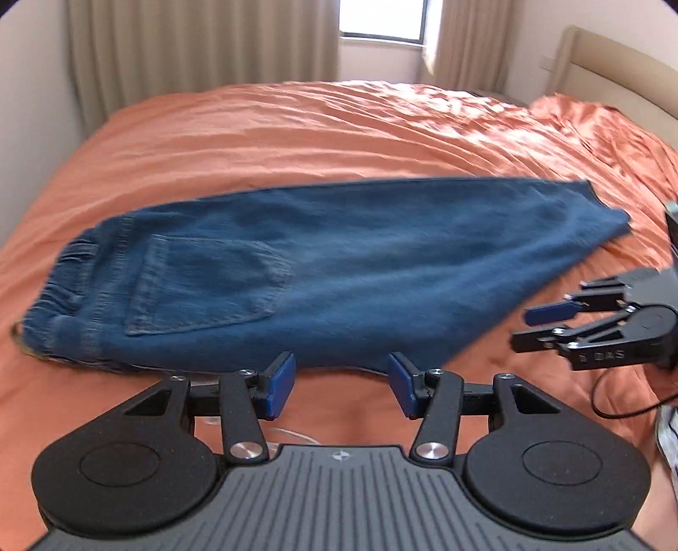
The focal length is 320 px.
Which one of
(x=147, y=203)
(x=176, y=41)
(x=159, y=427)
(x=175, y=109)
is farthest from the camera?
(x=176, y=41)

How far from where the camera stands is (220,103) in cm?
73.3

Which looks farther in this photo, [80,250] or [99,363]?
[80,250]

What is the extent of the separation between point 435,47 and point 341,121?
55.75 inches

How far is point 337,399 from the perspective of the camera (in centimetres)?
22.6

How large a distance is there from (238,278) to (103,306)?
0.468 feet

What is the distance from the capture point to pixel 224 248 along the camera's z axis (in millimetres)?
322

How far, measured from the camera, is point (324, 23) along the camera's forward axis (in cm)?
120.8

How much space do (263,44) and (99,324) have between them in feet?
5.23

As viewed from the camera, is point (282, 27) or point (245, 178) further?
point (282, 27)

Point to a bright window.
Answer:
(381, 18)

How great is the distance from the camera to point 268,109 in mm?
682

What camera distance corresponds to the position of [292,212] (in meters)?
0.39

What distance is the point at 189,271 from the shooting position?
0.29 meters

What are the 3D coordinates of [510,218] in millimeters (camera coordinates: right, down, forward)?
(264, -101, 440)

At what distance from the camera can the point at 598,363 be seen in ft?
0.53

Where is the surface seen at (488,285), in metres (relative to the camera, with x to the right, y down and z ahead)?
(0.156, 0.002, 0.313)

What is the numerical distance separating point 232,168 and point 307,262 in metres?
0.24

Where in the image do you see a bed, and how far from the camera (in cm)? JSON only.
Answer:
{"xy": [296, 140], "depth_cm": 53.7}
